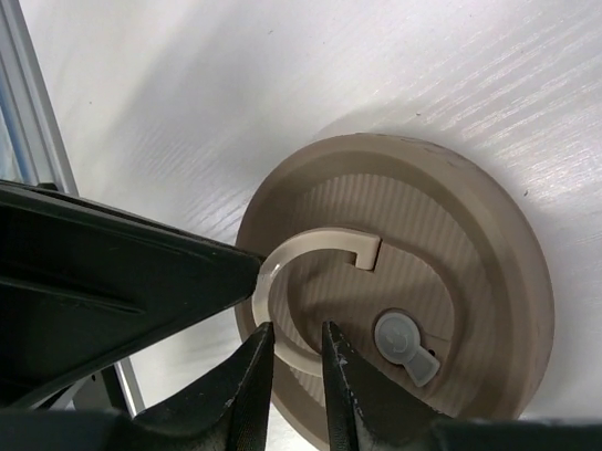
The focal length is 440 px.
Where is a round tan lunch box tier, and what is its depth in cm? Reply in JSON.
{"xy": [460, 265], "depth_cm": 11.9}
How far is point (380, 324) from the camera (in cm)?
13.8
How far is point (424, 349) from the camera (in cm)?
13.0
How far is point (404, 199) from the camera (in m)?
0.13
